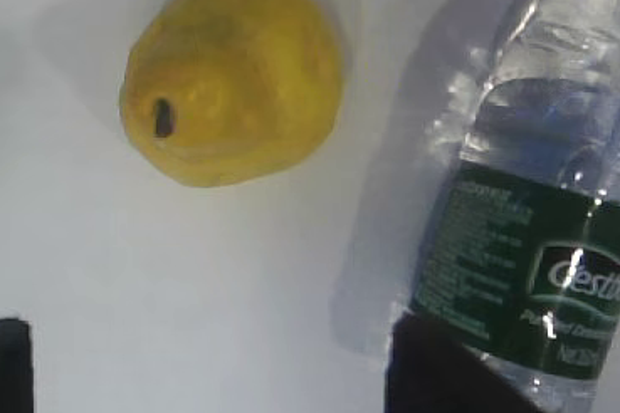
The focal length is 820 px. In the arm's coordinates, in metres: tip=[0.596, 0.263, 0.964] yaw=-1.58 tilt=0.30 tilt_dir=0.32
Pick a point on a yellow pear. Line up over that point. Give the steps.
Yellow pear: pixel (232, 89)
Spot straight below the gripper: (251, 199)
Offset right in the image ≈ -0.003 m
Offset up in the image ≈ 0.042 m
Image right, in the arm's axes = (cos(yaw), sin(yaw)) = (cos(-1.58), sin(-1.58)) = (-0.009, -1.000)
Image up, in the arm's axes = (-sin(yaw), cos(yaw)) = (1.000, -0.009)
Move = offset right × image right + offset up × image up = -0.003 × (-0.009, -1.000) + 0.042 × (1.000, -0.009) = (0.042, 0.003) m
Goal = tip + move = (0.596, 0.263) + (0.042, 0.003) = (0.638, 0.266) m
Length of the move = √(0.042² + 0.003²) = 0.042 m
Lined up before moving (within 0.02 m)? 0.042 ≥ 0.02, so no
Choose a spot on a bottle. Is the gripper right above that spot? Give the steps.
Bottle: pixel (568, 148)
Spot straight below the gripper: (251, 199)
Offset right in the image ≈ 0.095 m
Offset up in the image ≈ 0.025 m
Image right, in the arm's axes = (cos(yaw), sin(yaw)) = (cos(-1.58), sin(-1.58)) = (-0.009, -1.000)
Image up, in the arm's axes = (-sin(yaw), cos(yaw)) = (1.000, -0.009)
Move = offset right × image right + offset up × image up = 0.095 × (-0.009, -1.000) + 0.025 × (1.000, -0.009) = (0.024, -0.095) m
Goal = tip + move = (0.596, 0.263) + (0.024, -0.095) = (0.620, 0.168) m
Length of the move = √(0.024² + (-0.095)²) = 0.098 m
Lined up (within 0.02 m)? 0.098 ≥ 0.02, so no
